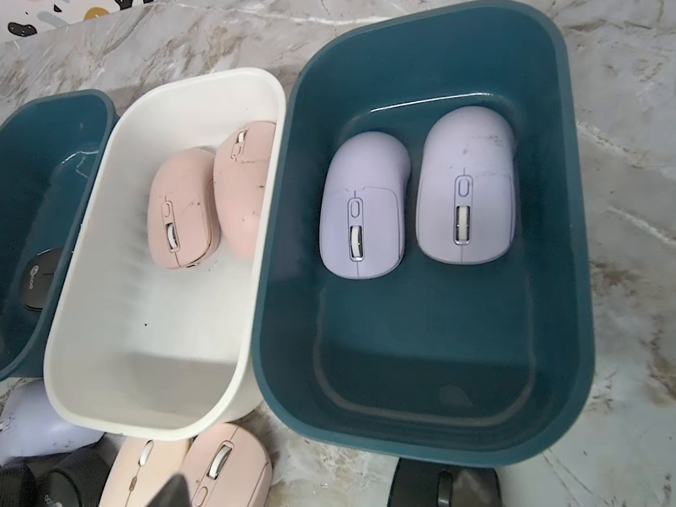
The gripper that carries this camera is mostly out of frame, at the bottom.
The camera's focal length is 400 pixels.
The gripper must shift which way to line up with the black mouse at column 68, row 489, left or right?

left

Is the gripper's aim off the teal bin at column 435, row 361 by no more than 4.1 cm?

no

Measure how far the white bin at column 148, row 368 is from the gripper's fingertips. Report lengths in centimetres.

26.6 cm

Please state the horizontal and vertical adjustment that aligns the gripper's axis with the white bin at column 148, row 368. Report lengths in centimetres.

left 14.2 cm / down 12.1 cm

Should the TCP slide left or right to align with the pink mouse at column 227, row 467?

left

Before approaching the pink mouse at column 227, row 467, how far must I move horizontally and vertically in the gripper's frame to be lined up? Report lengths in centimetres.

left 6.0 cm / down 12.3 cm

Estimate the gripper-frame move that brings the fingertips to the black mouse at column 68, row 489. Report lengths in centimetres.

left 17.8 cm / down 16.3 cm / forward 12.0 cm

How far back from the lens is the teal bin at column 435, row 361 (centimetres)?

24.3 cm

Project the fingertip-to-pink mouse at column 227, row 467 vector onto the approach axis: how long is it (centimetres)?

10.6 cm

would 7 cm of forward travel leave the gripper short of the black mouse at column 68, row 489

yes

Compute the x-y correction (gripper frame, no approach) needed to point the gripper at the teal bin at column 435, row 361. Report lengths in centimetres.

right 6.8 cm / down 6.7 cm

